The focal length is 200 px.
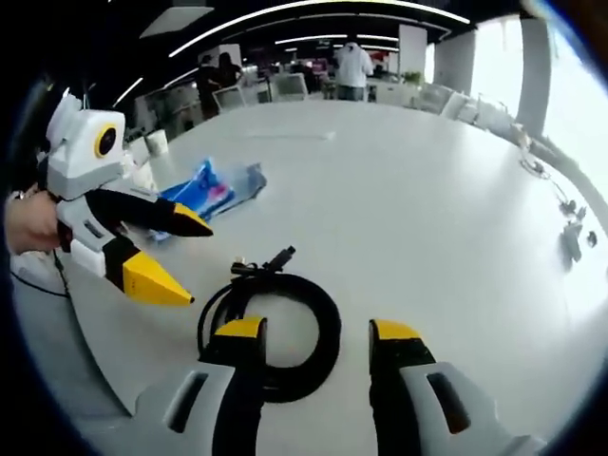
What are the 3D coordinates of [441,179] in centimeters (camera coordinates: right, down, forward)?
(22.1, -9.2, 29.2)

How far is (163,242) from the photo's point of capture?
0.224 metres

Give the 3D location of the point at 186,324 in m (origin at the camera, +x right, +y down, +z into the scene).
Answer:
(-0.120, 0.087, 0.147)

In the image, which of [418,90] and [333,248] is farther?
[418,90]

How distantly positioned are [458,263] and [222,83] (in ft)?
11.252

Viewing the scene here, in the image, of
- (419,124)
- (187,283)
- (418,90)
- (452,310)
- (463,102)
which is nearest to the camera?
(452,310)

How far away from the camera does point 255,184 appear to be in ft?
0.866

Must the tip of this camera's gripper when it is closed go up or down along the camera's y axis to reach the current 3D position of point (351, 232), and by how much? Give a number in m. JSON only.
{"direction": "up", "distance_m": 0.055}

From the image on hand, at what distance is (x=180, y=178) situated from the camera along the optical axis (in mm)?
362

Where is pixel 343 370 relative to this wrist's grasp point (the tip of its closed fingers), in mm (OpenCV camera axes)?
(10, 46, -6)

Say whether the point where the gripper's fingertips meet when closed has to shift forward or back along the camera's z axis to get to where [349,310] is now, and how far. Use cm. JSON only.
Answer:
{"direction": "forward", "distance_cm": 2.8}

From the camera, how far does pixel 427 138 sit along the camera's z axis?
440 millimetres

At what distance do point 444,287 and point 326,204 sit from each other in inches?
6.63

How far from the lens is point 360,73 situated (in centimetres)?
192.6

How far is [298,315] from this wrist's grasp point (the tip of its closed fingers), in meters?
0.039

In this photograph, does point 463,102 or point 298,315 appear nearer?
point 298,315

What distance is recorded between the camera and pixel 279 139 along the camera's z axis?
1.460 feet

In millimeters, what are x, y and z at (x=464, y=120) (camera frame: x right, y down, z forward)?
(1612, -1204, 1461)

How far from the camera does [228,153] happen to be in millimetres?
415

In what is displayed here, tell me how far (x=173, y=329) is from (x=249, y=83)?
3.821 meters

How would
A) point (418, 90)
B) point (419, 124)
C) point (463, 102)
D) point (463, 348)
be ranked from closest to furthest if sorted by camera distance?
1. point (463, 348)
2. point (419, 124)
3. point (463, 102)
4. point (418, 90)

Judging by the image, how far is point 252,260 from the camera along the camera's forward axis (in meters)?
0.198

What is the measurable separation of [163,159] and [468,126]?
49.41 inches

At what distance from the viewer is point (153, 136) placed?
0.492 m

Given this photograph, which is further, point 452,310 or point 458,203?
point 458,203

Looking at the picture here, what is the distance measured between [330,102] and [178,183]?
30.28 inches

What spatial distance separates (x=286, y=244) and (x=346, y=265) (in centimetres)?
6.7
